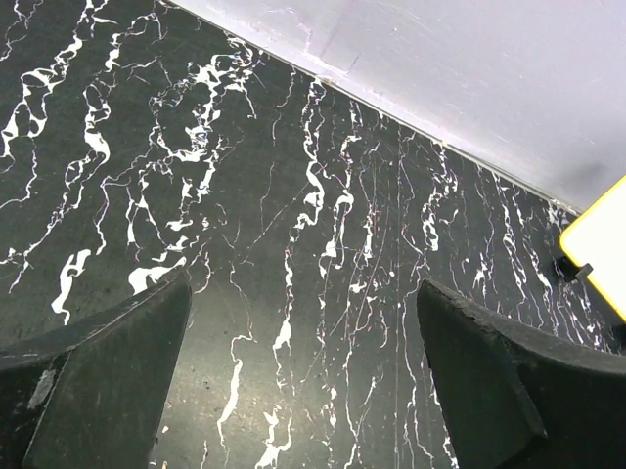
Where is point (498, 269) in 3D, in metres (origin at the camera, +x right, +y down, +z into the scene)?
(0.267, 0.044, 0.528)

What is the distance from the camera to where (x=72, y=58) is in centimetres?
36.6

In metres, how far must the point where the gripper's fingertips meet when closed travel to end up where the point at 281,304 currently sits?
0.21

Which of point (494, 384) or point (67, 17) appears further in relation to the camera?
point (67, 17)

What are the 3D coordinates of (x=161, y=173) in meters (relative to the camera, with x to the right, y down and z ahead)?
(-0.135, -0.060, 0.358)

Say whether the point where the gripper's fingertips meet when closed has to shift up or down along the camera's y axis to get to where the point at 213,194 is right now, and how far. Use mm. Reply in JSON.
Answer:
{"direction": "up", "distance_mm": 60}

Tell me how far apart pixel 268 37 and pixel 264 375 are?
16.69 inches

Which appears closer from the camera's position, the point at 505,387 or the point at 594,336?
the point at 505,387

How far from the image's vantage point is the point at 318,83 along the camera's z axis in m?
0.52

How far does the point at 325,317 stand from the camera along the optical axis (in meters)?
0.37

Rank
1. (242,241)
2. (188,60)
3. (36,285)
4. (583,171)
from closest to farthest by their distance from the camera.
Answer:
1. (36,285)
2. (242,241)
3. (188,60)
4. (583,171)

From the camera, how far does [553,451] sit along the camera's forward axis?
68 millimetres

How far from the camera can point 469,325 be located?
0.320ft

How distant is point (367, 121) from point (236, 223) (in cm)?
26.9

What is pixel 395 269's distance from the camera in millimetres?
440

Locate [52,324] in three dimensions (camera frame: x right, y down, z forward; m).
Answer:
(-0.180, 0.062, 0.268)

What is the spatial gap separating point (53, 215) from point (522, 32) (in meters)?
0.55

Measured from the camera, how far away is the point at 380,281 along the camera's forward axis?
42.2 centimetres

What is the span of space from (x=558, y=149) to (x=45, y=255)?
0.71 metres

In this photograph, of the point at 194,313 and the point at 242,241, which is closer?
the point at 194,313

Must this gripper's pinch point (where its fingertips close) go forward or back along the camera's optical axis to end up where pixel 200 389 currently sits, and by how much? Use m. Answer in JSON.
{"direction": "forward", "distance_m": 0.145}

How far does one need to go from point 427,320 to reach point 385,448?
266 mm

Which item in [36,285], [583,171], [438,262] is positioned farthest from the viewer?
[583,171]

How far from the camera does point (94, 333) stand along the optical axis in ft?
0.29

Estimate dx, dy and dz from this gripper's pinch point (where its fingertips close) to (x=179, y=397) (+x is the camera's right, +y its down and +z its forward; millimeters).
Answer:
(-93, 101, 136)

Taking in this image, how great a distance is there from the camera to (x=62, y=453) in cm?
7.7

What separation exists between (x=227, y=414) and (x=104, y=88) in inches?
12.64
